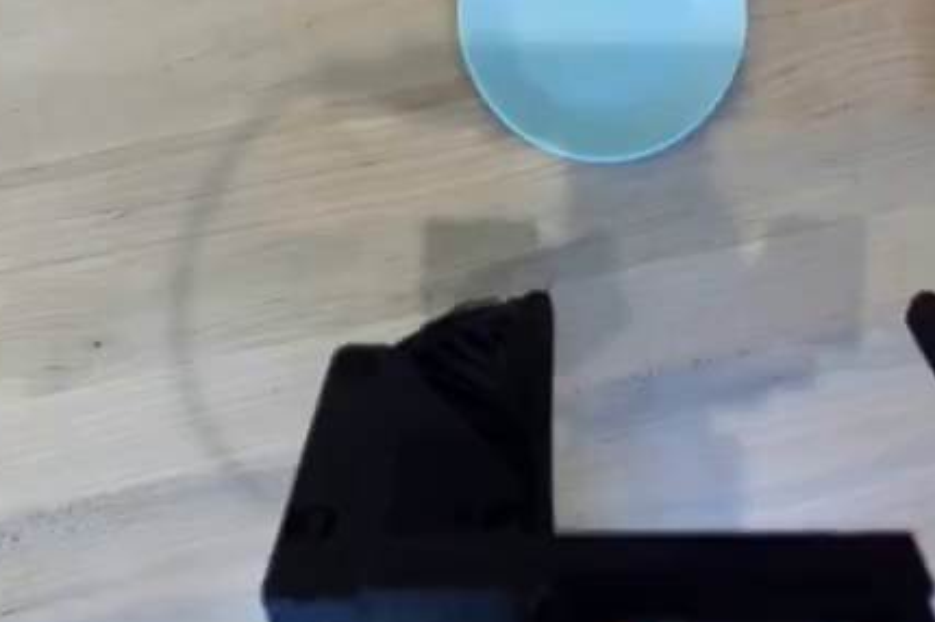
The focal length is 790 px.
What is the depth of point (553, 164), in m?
0.328
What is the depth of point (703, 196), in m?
0.334
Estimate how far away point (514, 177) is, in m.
0.328
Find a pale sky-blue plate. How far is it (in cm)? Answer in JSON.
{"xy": [603, 11], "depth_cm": 31.7}
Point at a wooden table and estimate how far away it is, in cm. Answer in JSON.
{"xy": [57, 116], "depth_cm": 31.3}
